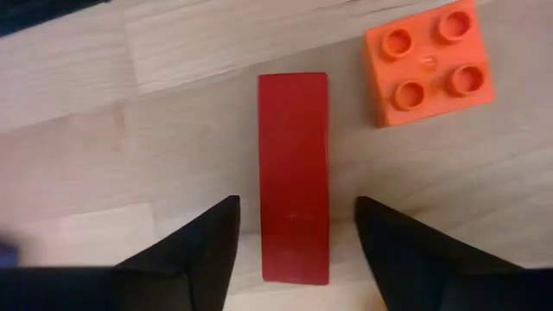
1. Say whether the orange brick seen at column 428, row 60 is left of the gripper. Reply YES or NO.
NO
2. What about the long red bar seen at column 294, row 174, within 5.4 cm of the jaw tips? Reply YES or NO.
YES
